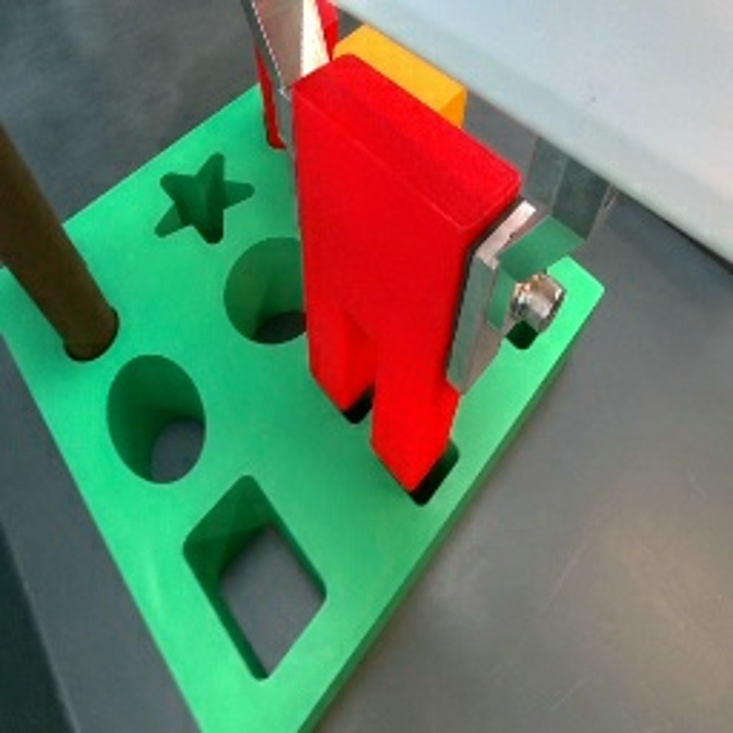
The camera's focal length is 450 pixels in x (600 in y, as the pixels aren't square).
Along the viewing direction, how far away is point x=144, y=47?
about 31.7 centimeters
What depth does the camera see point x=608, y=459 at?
about 24.3 centimeters
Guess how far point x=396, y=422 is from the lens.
about 16.1 centimeters
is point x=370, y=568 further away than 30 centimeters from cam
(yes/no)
no
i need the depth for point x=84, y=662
about 20.6 centimeters
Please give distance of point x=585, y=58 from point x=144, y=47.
about 34.5 centimeters
